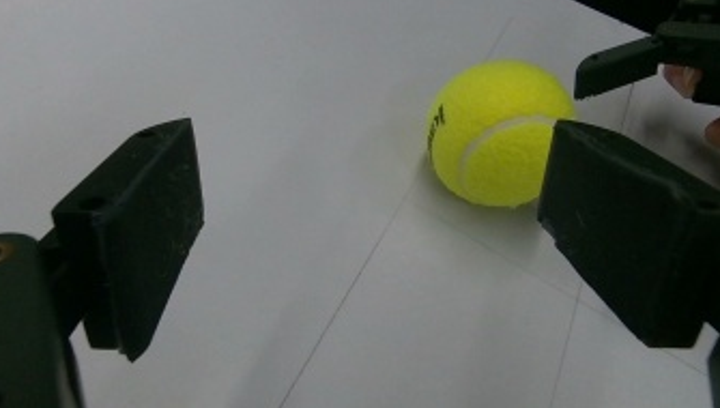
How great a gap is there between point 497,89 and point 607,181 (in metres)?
0.11

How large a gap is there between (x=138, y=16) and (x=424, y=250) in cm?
20.2

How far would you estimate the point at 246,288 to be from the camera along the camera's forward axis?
0.612 ft

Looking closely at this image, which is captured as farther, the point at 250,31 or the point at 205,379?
the point at 250,31

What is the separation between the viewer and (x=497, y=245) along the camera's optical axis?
227mm

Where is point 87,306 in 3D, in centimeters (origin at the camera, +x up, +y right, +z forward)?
(-1.7, -4.5, 7.5)

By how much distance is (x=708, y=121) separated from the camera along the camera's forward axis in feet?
1.04

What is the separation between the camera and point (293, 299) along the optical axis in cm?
18.9

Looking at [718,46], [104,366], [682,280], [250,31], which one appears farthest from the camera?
[250,31]

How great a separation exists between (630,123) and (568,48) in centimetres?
7.1

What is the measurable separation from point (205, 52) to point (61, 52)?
7.1cm

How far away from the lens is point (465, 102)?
19.5 centimetres

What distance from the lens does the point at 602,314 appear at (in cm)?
22.0

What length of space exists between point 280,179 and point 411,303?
82mm

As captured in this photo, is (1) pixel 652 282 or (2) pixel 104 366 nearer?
(1) pixel 652 282

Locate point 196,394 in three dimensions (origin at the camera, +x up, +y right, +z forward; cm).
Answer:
(-6.6, -5.7, 16.2)

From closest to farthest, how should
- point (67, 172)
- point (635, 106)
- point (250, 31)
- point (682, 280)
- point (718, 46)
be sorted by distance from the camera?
point (682, 280) → point (67, 172) → point (718, 46) → point (250, 31) → point (635, 106)

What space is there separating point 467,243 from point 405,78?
10.9 cm

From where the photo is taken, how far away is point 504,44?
1.037 ft

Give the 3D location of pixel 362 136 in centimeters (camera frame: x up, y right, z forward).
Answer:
(3.5, 0.1, 24.3)

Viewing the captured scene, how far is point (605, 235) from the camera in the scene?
3.48 inches

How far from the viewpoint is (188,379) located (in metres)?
0.16

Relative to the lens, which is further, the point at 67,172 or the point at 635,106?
the point at 635,106
